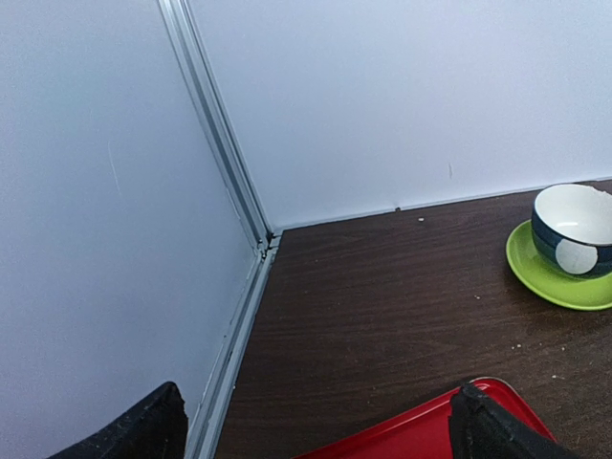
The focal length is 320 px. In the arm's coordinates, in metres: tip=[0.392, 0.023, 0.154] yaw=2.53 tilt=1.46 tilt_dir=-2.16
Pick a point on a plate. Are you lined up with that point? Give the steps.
Plate: at (564, 291)
Going straight down, the gripper lands: below the picture
Error right in the picture ≈ 0.211 m
Error up in the picture ≈ 0.129 m
Picture right, in the arm's axes = (cos(yaw), sin(yaw)) = (cos(2.53), sin(2.53)) = (-0.819, 0.574)
Picture up, in the arm's axes = (-sin(yaw), cos(yaw)) = (-0.574, -0.819)
Move = error right × picture right + error up × picture up = 0.211 × (-0.819, 0.574) + 0.129 × (-0.574, -0.819) = (-0.247, 0.015) m
New position = tip + move = (0.392, 0.023) + (-0.247, 0.015) = (0.145, 0.038) m
Distance to move = √((-0.247)² + 0.015²) = 0.247 m
Lined up (within 0.02 m)? 0.247 ≥ 0.02, so no
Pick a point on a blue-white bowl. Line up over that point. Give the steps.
Blue-white bowl: at (572, 214)
Going straight down, the gripper lands: below the picture
Error right in the picture ≈ 0.267 m
Error up in the picture ≈ 0.198 m
Picture right, in the arm's axes = (cos(yaw), sin(yaw)) = (cos(2.53), sin(2.53)) = (-0.819, 0.574)
Picture up, in the arm's axes = (-sin(yaw), cos(yaw)) = (-0.574, -0.819)
Move = error right × picture right + error up × picture up = 0.267 × (-0.819, 0.574) + 0.198 × (-0.574, -0.819) = (-0.332, -0.009) m
New position = tip + move = (0.392, 0.023) + (-0.332, -0.009) = (0.060, 0.014) m
Distance to move = √((-0.332)² + (-0.009)²) = 0.332 m
Lined up before moving (within 0.02 m)? 0.332 ≥ 0.02, so no
